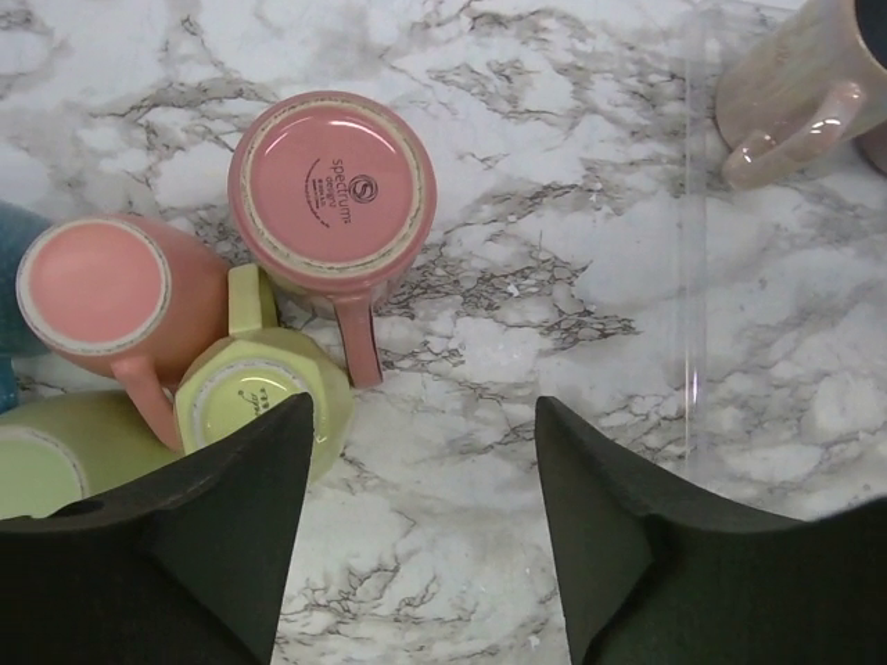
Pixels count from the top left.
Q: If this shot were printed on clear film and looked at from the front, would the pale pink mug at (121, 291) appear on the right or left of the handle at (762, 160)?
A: Left
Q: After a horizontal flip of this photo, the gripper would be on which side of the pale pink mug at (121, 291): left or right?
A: Left
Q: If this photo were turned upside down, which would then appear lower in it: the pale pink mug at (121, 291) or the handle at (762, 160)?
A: The handle
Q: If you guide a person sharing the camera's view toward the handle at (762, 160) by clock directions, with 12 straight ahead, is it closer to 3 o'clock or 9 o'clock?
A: 3 o'clock
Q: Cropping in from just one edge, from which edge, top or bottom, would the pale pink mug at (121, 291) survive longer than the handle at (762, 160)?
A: Top
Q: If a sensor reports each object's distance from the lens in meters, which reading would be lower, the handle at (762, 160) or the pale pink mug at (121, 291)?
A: The pale pink mug
